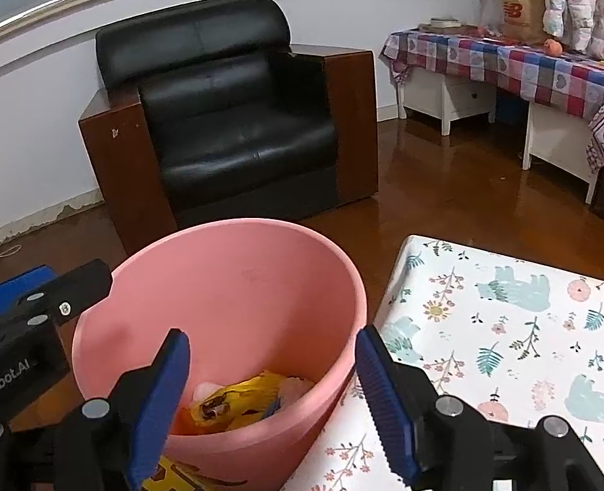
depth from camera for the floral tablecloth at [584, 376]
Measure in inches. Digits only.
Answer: 8.2
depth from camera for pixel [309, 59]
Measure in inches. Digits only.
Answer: 43.4
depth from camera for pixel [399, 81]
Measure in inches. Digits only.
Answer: 78.4
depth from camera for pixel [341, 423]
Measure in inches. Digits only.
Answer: 8.3
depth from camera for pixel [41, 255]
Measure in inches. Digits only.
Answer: 52.5
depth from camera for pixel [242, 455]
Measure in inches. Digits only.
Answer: 7.8
